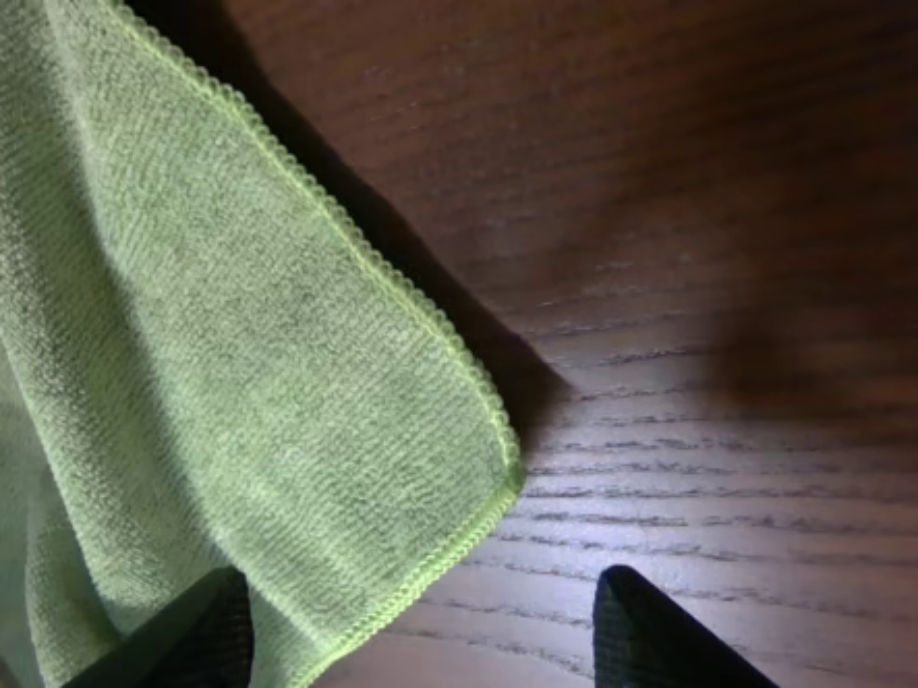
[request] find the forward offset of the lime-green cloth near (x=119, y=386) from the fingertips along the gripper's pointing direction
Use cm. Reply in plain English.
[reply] Counting only the direction the gripper points, the lime-green cloth near (x=119, y=386) is ahead of the jaw tips by 7.5 cm.
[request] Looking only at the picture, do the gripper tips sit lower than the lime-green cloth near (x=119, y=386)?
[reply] Yes.
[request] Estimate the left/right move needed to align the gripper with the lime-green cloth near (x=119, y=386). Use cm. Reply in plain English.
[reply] The side-to-side move that centers the gripper on the lime-green cloth near (x=119, y=386) is 7.2 cm to the left.
